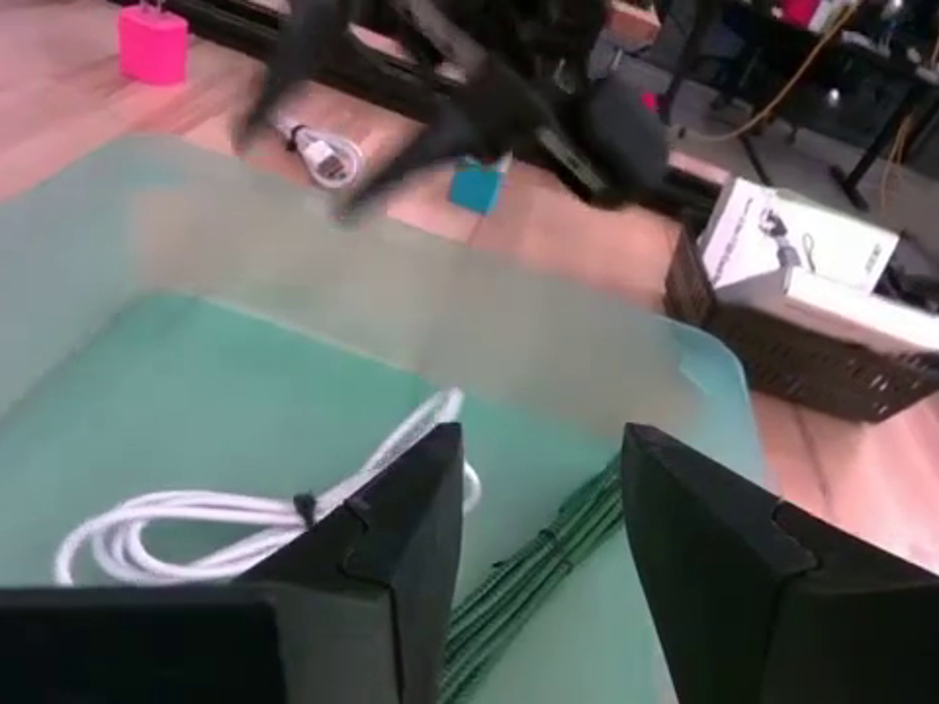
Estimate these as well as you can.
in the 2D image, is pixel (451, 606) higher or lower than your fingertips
lower
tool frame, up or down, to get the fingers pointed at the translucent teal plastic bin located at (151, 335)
down
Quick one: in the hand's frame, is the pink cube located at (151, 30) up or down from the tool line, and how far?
up: 10.2 centimeters
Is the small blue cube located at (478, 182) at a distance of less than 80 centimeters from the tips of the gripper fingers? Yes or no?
yes
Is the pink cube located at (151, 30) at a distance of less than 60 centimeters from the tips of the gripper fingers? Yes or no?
yes
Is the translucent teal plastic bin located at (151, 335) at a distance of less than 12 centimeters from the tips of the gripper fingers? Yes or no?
no
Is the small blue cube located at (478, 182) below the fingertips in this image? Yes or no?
no
